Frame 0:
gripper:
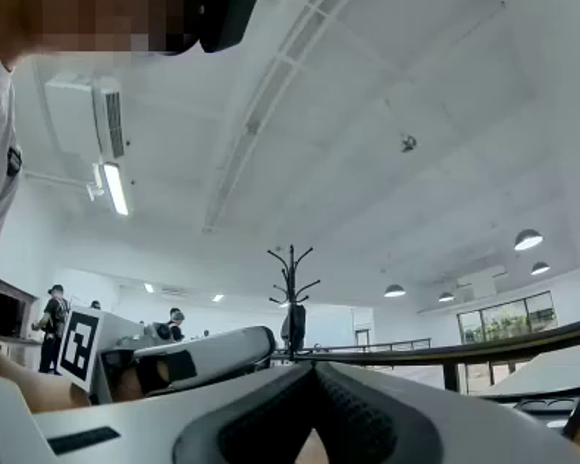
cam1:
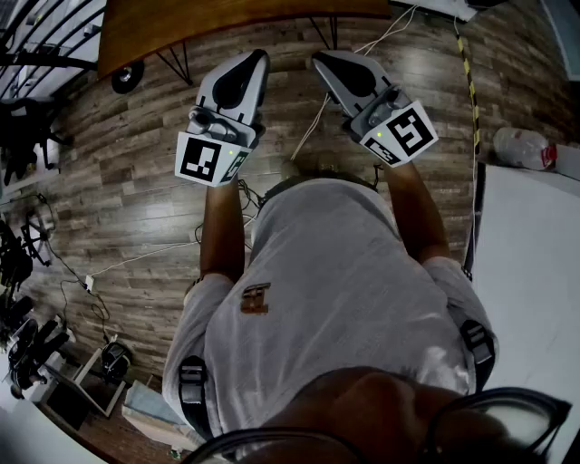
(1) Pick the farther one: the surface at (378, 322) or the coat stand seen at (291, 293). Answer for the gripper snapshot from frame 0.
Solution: surface at (378, 322)
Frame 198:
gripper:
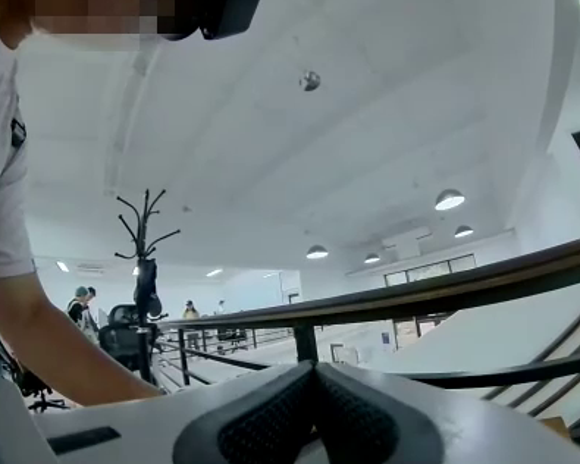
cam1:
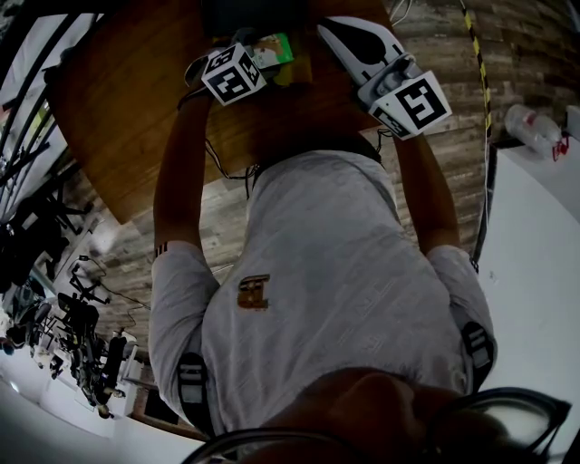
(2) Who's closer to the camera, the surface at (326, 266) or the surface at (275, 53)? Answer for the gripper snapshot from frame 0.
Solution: surface at (275, 53)
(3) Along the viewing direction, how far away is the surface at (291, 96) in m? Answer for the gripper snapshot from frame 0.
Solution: 2.71
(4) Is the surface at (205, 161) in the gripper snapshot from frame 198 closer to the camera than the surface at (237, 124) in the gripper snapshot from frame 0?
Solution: No.
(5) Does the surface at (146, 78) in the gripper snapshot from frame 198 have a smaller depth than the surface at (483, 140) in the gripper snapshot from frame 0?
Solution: Yes.
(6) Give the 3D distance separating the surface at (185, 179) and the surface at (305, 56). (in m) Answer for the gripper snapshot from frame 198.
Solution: 3.32
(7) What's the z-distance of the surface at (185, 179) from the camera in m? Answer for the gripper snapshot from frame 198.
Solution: 4.52
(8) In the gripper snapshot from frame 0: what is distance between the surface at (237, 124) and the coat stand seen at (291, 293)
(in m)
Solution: 2.40
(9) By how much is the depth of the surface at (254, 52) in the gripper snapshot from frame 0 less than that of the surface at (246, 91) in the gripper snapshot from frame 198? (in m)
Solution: 0.82
